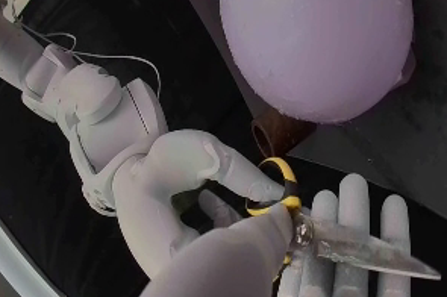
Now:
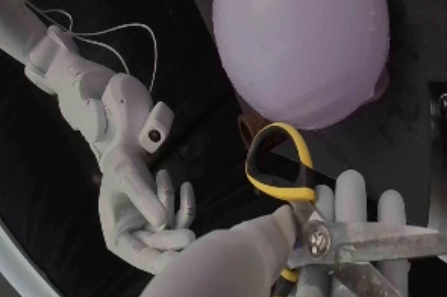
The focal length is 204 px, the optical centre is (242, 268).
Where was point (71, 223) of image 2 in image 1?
[89, 244]
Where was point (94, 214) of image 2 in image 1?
[114, 231]
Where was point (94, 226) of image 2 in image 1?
[114, 244]
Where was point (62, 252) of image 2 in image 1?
[82, 272]
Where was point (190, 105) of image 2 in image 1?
[200, 116]
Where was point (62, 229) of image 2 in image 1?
[81, 250]
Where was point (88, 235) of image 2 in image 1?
[107, 254]
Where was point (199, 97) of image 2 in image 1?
[208, 108]
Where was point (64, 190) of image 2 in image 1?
[80, 212]
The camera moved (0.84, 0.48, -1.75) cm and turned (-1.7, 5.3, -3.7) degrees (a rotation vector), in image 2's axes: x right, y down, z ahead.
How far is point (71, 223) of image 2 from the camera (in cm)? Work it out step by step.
Same point in image 1: (89, 244)
Lens distortion: too large to triangulate
Depth by eye ≈ 104.1 cm
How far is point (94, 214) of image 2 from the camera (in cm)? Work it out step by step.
Same point in image 1: (114, 231)
Lens distortion: too large to triangulate
Depth by eye ≈ 108.0 cm
